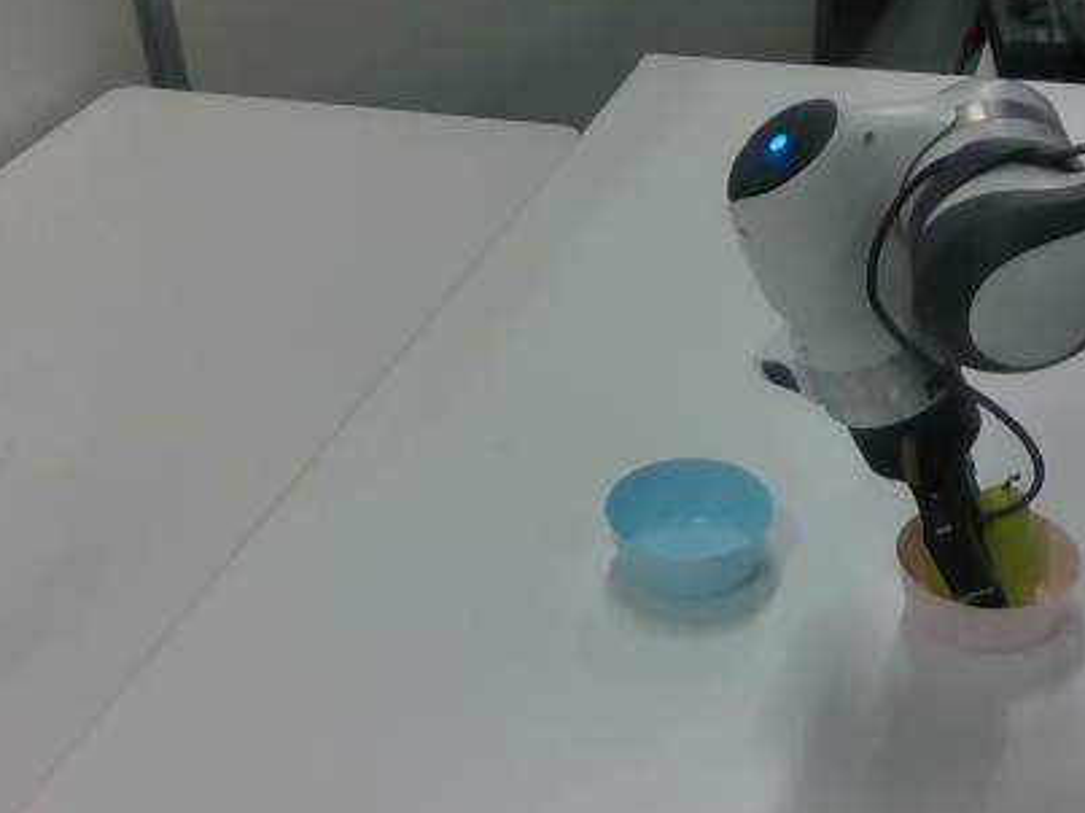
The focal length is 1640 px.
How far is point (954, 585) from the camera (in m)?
0.988
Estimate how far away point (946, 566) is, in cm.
97.7
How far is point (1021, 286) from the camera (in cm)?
77.4
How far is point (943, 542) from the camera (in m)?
0.965
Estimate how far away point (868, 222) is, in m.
0.859
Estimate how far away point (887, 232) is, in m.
0.869
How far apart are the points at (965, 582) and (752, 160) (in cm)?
30.0
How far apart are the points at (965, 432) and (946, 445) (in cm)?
1.5
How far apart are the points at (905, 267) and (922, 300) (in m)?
0.086
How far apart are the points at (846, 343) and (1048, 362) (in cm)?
12.8
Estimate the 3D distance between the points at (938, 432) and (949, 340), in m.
0.149
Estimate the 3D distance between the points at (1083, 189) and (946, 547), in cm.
26.4
